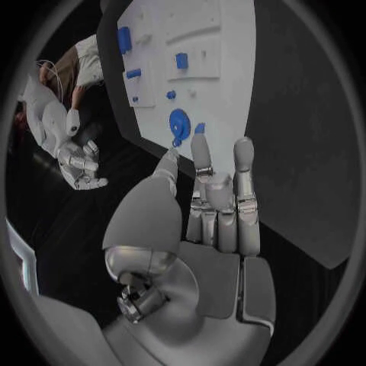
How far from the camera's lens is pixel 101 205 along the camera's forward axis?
2.510 ft

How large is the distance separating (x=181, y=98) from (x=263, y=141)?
168 millimetres

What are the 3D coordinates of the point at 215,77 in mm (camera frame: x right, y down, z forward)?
(49, -133, 128)

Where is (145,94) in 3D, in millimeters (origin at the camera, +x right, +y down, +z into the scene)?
(-105, -191, 232)

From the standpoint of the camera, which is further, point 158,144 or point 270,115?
point 158,144

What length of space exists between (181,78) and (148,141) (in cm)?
27.1

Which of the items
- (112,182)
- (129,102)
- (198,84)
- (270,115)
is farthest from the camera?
(112,182)

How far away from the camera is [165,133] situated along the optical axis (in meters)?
0.287

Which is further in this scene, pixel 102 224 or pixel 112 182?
pixel 112 182

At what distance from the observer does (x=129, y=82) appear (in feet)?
0.780

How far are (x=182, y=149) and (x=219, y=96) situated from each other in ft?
0.486

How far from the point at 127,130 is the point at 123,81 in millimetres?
227

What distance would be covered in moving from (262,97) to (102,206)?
1.102 meters

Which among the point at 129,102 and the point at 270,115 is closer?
the point at 270,115

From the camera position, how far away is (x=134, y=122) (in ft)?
1.257

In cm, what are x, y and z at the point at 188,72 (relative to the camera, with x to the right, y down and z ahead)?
(0.7, -15.2, 14.2)

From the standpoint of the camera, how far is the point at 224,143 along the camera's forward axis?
184mm

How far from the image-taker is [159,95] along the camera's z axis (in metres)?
0.218

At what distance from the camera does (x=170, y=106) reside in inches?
8.64

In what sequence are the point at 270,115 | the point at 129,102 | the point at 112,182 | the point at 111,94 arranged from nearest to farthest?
the point at 270,115 → the point at 129,102 → the point at 111,94 → the point at 112,182

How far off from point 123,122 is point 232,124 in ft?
1.794

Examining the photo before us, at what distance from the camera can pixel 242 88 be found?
0.115 meters

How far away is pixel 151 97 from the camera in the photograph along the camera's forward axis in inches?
8.95
